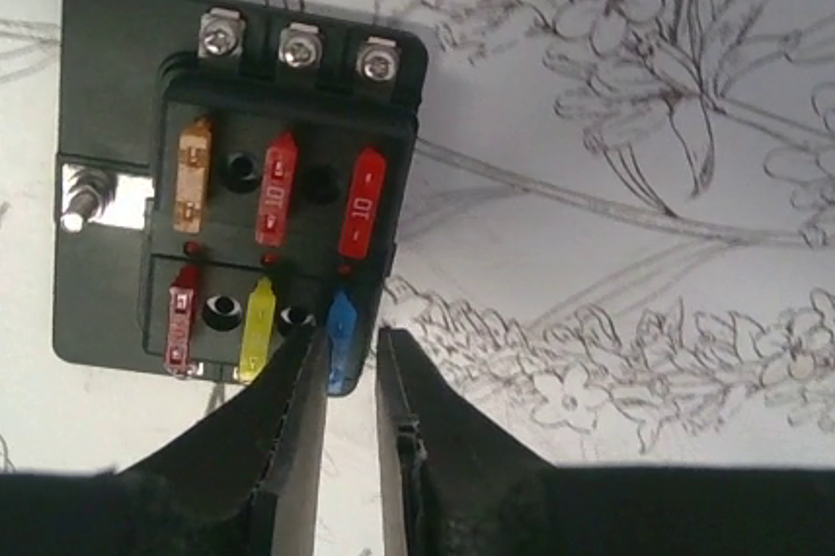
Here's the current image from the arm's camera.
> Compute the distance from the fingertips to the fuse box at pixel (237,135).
0.044 m.
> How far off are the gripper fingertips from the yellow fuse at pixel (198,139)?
0.047 m.
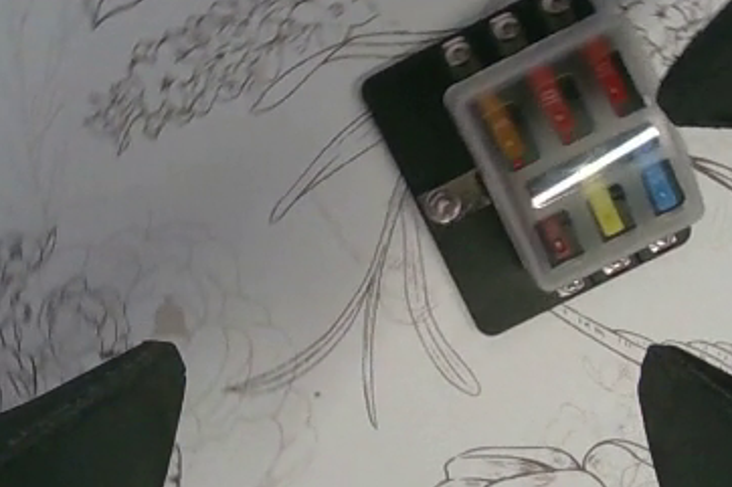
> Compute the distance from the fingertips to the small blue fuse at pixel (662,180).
0.102 m.
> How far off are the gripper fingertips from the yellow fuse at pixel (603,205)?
0.089 m.
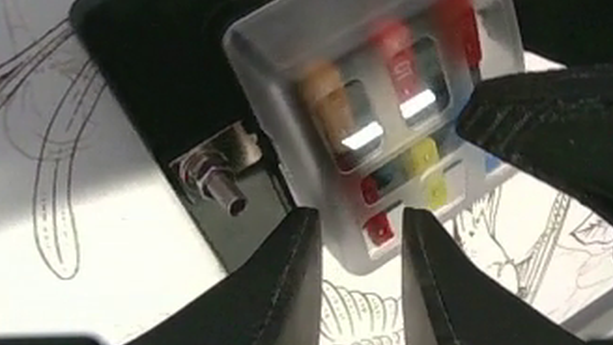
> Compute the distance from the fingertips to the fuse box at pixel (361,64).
0.037 m.
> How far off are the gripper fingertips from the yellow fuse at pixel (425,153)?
0.023 m.
